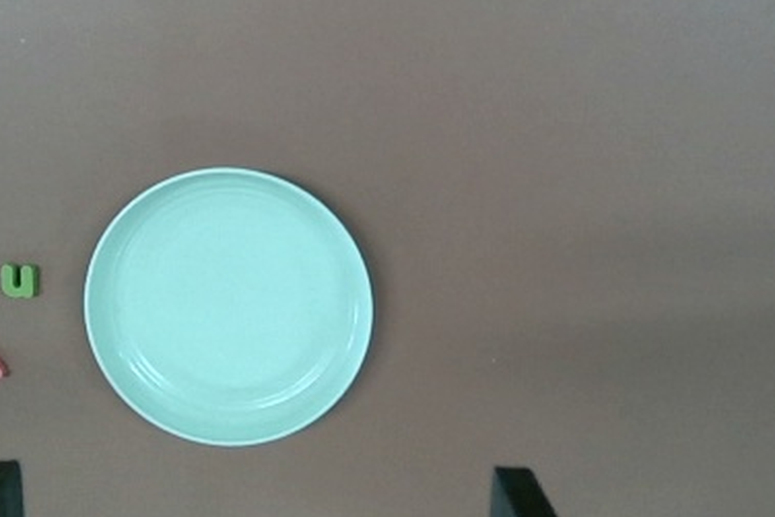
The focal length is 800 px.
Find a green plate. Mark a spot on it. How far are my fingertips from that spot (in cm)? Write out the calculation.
Where the fingertips would meet: at (263, 484), depth ≈ 16.4 cm
Green plate: at (229, 303), depth ≈ 56.6 cm
Ahead = object depth − fingertip depth = 56.6 − 16.4 = 40.2 cm
Right of the fingertips ≈ -5.0 cm
Down from the fingertips ≈ 1.8 cm
Total distance = √(ahead² + right² + down²) = √(40.2² + (-5.0)² + 1.8²) = 40.5 cm
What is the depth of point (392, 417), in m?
0.580
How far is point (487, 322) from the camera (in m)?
0.566
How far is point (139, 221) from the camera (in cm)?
55.0
